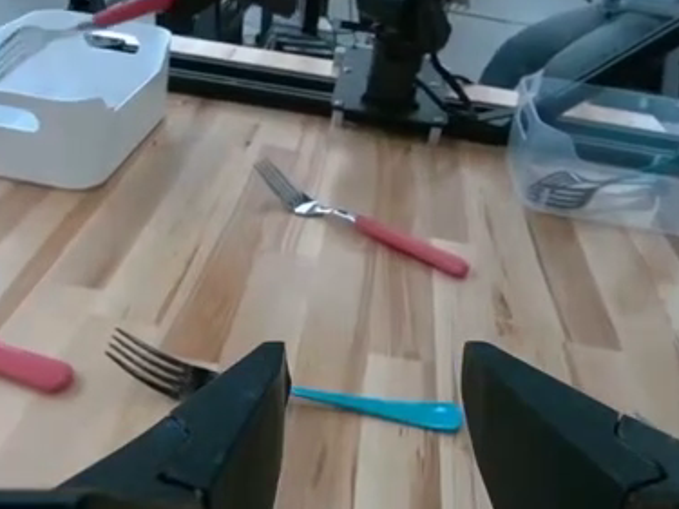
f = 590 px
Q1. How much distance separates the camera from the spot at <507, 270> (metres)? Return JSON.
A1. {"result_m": 0.46}

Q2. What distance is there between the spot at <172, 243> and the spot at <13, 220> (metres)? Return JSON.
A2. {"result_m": 0.12}

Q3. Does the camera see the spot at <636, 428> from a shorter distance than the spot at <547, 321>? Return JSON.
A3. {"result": true}

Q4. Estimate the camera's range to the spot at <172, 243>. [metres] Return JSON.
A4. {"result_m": 0.43}

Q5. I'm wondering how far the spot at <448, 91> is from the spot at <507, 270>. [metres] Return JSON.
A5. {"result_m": 0.29}

